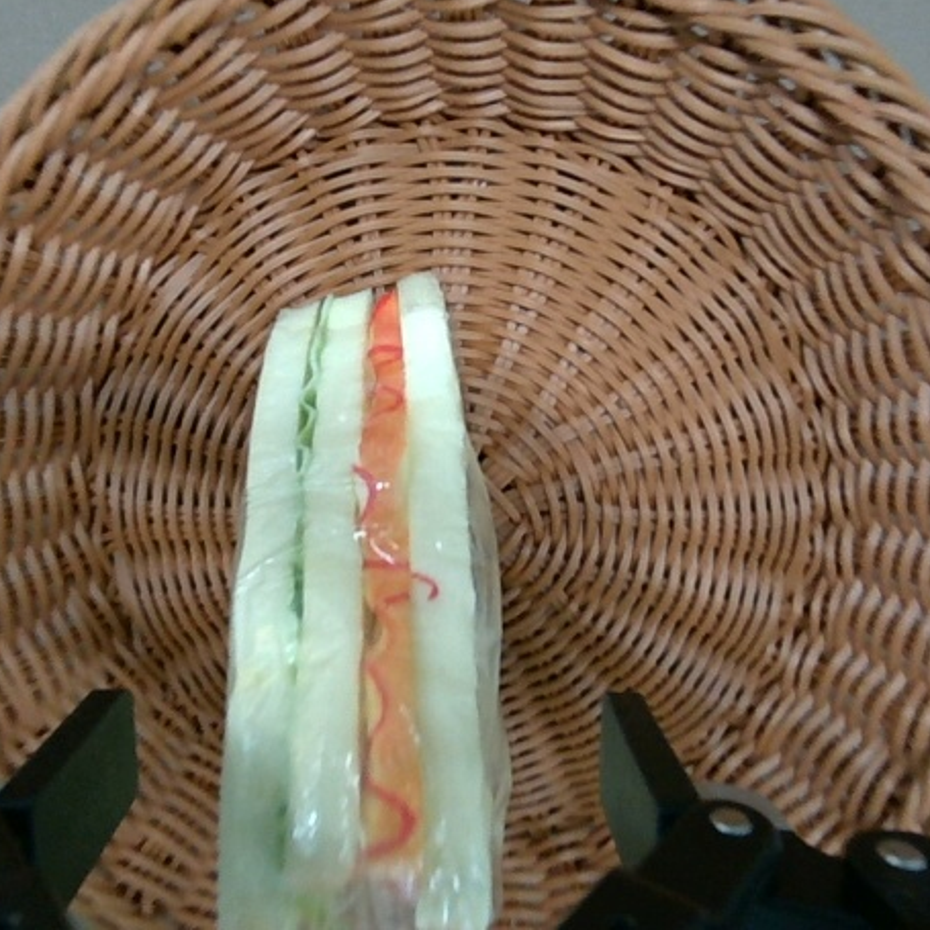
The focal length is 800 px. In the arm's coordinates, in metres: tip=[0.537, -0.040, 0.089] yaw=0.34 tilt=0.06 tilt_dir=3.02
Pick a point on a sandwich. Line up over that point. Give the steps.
Sandwich: at (366, 646)
Going straight down, the gripper lands at: (373, 703)
Gap right in the image ≈ 0.001 m
Gap up in the image ≈ 0.017 m
Image right, in the arm's axes = (cos(yaw), sin(yaw)) = (cos(0.34), sin(0.34)) = (0.943, 0.333)
Image up, in the arm's axes = (-sin(yaw), cos(yaw)) = (-0.333, 0.943)
Move = gap right × image right + gap up × image up = 0.001 × (0.943, 0.333) + 0.017 × (-0.333, 0.943) = (-0.005, 0.016) m
Target = tip + move = (0.537, -0.040) + (-0.005, 0.016) = (0.532, -0.024) m
Distance to move = √((-0.005)² + 0.016²) = 0.017 m
Lined up before the move (within 0.02 m)? 0.017 < 0.02, so yes
